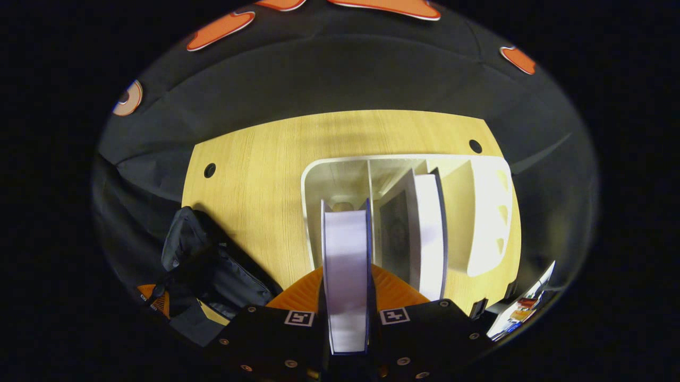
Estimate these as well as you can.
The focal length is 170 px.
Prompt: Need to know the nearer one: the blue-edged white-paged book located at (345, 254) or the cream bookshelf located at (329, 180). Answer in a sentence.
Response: It's the blue-edged white-paged book.

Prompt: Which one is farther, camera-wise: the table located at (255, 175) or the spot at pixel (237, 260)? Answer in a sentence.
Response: The table located at (255, 175) is the more distant one.

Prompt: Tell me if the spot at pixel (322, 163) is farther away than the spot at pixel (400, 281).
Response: yep

